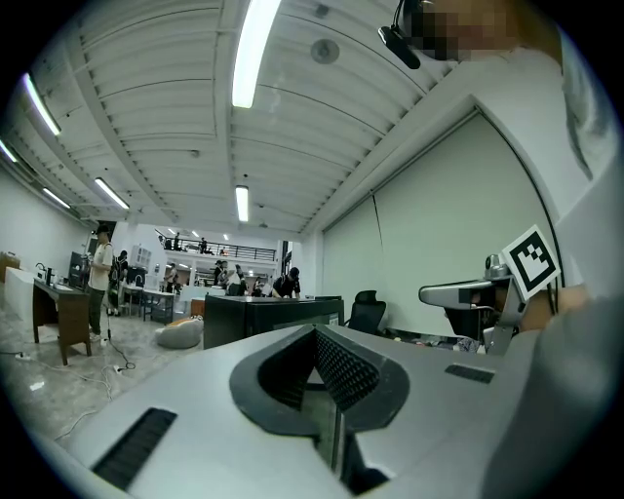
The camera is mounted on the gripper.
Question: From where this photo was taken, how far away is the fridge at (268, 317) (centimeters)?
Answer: 29 centimeters

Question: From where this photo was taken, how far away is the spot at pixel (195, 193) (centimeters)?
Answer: 242 centimeters

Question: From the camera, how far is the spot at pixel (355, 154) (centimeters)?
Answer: 183 centimeters

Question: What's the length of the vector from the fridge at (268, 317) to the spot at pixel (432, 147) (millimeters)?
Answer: 2181 millimeters

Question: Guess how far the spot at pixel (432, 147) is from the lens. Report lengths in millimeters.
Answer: 1199 millimeters

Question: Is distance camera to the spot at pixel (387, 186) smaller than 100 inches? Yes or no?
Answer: yes

